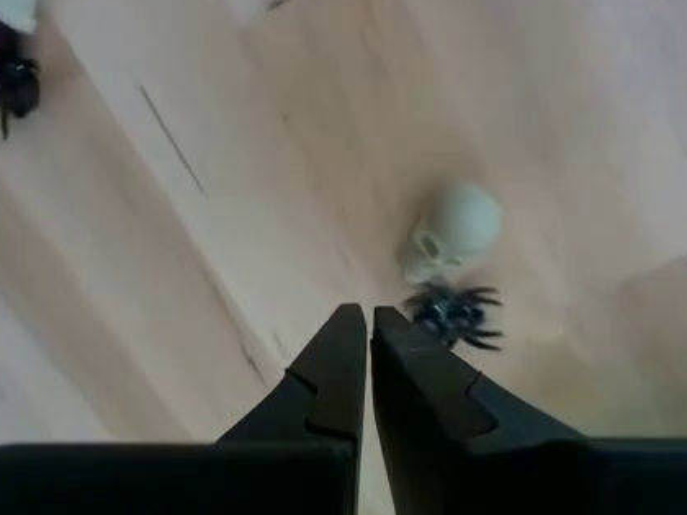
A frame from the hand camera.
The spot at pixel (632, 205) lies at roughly sixteen centimetres from the camera.
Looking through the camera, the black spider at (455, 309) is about seventeen centimetres away.
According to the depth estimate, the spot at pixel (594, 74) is fifteen centimetres from the camera.
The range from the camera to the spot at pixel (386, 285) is seventeen centimetres.
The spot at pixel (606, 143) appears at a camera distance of fifteen centimetres.
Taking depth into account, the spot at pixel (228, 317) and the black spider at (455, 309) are seven centimetres apart.
